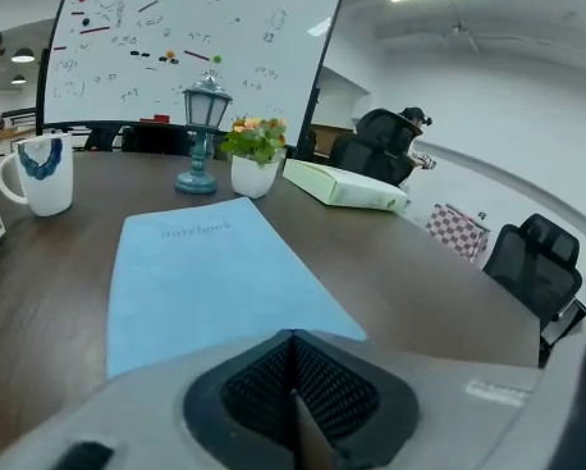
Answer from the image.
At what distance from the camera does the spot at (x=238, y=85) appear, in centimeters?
The depth is 66.5 cm.

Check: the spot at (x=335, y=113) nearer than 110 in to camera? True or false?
False.

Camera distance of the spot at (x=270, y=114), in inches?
Approximately 31.1 in.

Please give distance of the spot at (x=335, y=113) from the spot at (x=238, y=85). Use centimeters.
That's roughly 391.8 cm.

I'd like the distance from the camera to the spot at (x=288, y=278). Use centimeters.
Roughly 17.3 cm from the viewpoint.

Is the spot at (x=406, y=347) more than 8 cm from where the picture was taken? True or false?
True.

